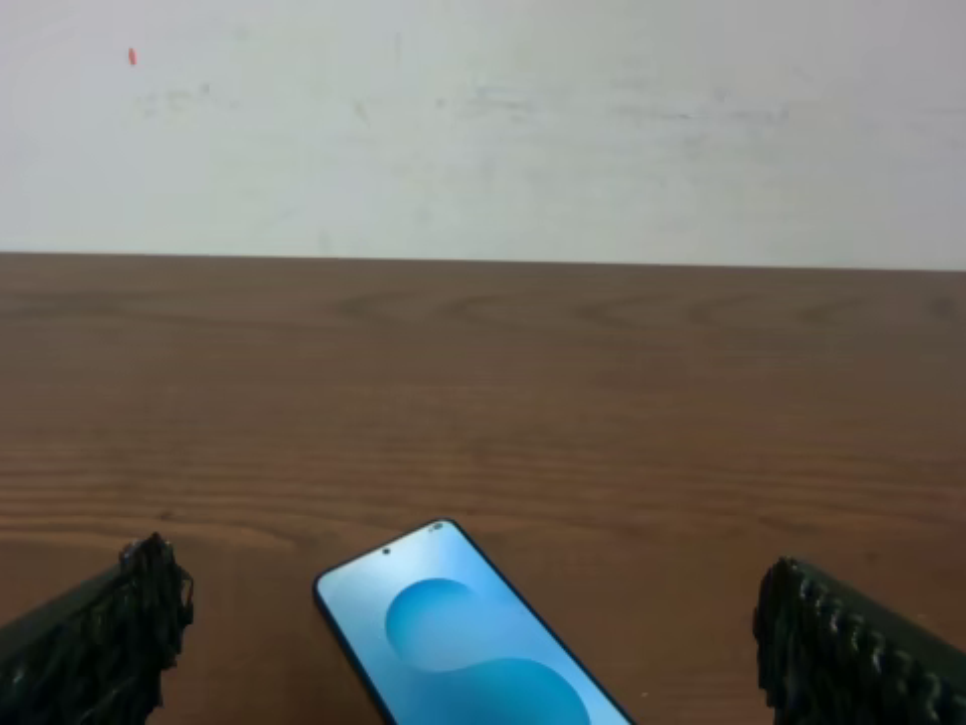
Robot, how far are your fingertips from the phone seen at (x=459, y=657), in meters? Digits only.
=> 0.187
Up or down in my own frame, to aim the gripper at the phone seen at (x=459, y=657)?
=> down
